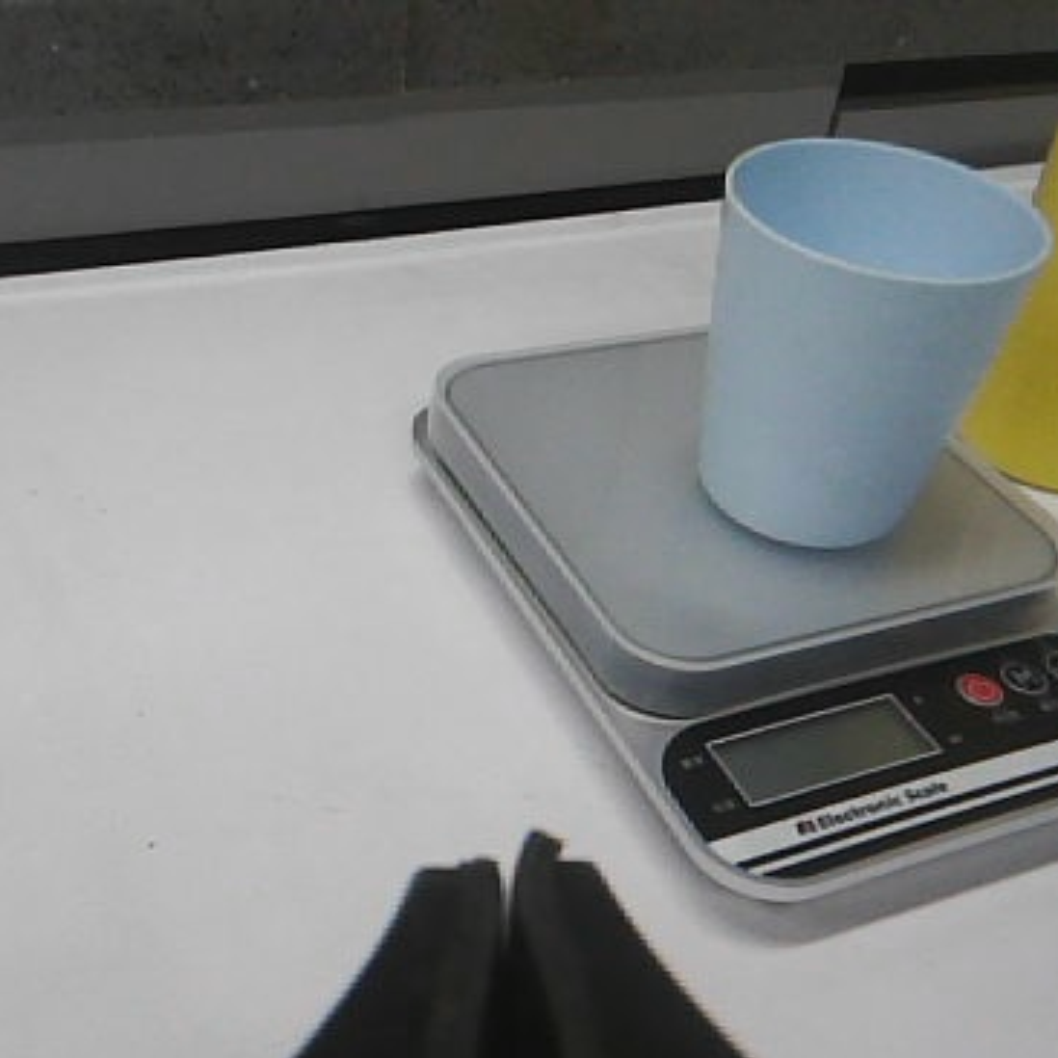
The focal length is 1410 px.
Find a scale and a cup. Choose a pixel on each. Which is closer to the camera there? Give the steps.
Scale: at (831, 715), depth ≈ 34.7 cm
Cup: at (926, 287), depth ≈ 30.6 cm
Compare the depths: 30.6 < 34.7
Answer: cup
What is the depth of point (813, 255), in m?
0.309
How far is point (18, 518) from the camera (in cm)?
40.8
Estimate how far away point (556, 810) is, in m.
0.344
